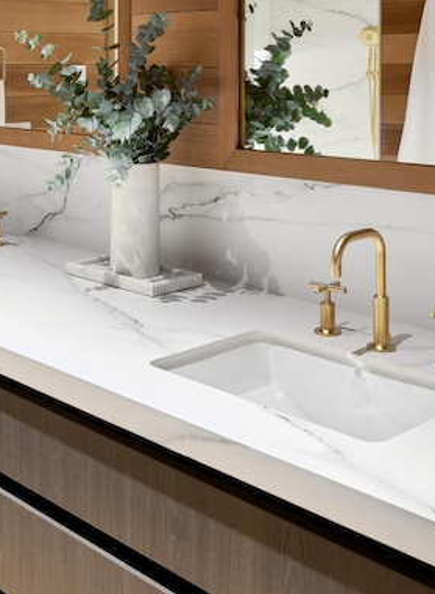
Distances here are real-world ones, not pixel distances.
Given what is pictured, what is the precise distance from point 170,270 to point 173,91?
0.37 meters

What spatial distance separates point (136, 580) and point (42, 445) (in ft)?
0.87

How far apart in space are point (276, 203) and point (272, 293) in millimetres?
179

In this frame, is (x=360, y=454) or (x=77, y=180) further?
(x=77, y=180)

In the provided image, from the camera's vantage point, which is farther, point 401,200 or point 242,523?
point 401,200

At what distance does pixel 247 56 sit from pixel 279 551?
1.05 metres

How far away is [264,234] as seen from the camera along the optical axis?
1922 millimetres

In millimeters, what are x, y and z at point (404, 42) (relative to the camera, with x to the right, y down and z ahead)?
(315, -428, 1617)

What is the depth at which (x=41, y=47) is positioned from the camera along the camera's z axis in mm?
2243

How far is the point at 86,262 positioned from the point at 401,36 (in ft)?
2.71

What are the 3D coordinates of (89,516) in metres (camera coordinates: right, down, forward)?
(-0.19, 0.31, 1.45)

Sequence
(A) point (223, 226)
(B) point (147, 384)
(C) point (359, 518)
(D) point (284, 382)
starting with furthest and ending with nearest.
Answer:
1. (A) point (223, 226)
2. (D) point (284, 382)
3. (B) point (147, 384)
4. (C) point (359, 518)

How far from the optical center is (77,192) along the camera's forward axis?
2341 millimetres

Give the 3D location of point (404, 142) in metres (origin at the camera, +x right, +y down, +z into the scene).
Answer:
(0.32, -0.27, 1.66)

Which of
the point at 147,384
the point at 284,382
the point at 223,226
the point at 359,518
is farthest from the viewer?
the point at 223,226

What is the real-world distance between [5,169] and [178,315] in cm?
102

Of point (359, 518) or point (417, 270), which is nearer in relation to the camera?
point (359, 518)

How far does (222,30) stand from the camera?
1910mm

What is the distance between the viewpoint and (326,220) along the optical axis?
1812 mm

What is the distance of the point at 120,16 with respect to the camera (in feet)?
6.98

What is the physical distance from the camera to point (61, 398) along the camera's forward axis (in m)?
1.44

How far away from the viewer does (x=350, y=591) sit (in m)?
1.11

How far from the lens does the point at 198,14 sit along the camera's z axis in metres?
1.95
